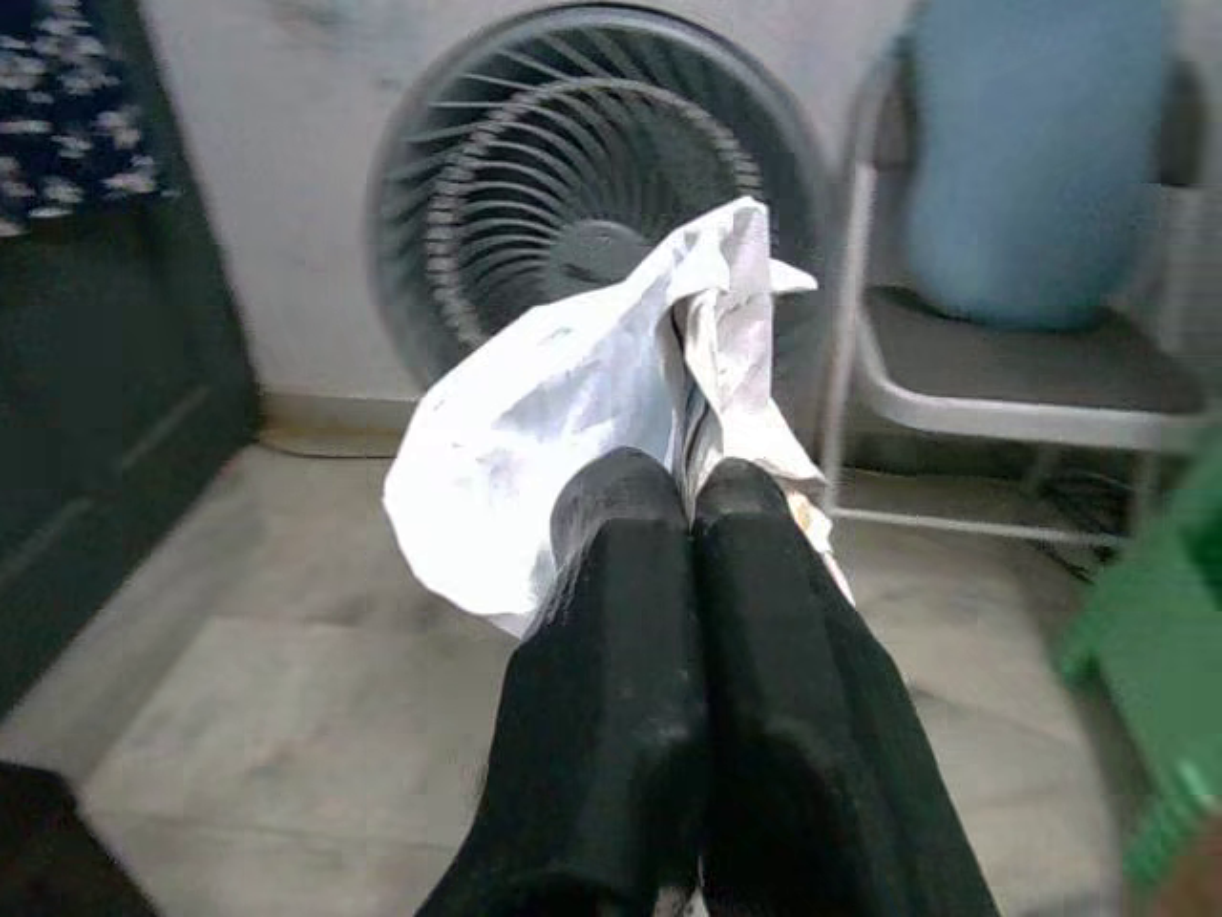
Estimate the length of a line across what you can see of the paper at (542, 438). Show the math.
Physical span ~ 6.2 cm
Opposite edges: (387, 478), (770, 382)
Span in the image = sqrt((770 - 387)**2 + (478 - 382)**2) = 395 px
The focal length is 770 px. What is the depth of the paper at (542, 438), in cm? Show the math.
Depth = focal length * physical span / span in the image = 770 * 6.2 / 395 = 12.1 cm
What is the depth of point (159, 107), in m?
1.10
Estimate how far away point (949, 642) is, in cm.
99.6
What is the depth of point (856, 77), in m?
1.01
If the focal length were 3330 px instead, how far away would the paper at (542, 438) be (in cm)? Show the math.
Depth = focal length * physical span / span in the image = 3330 * 6.2 / 395 = 52.3 cm
